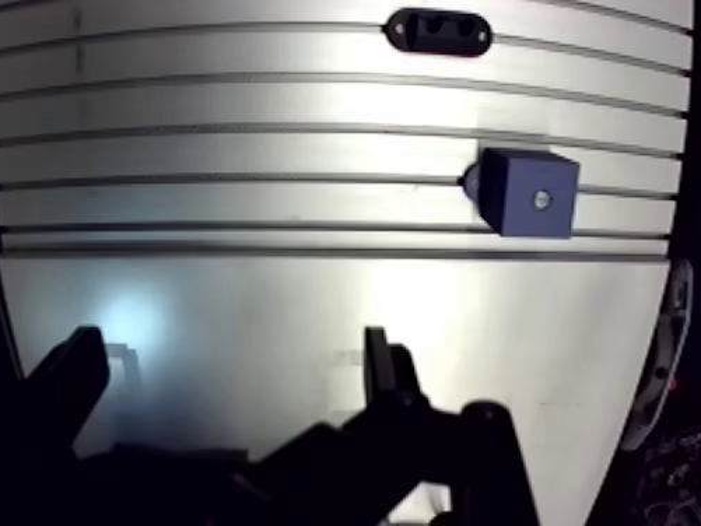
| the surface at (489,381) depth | 610 millimeters |
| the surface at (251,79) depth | 493 millimeters |
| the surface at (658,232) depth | 573 millimeters |
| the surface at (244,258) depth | 538 millimeters |
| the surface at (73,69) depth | 467 millimeters |
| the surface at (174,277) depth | 539 millimeters |
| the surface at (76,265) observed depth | 525 millimeters |
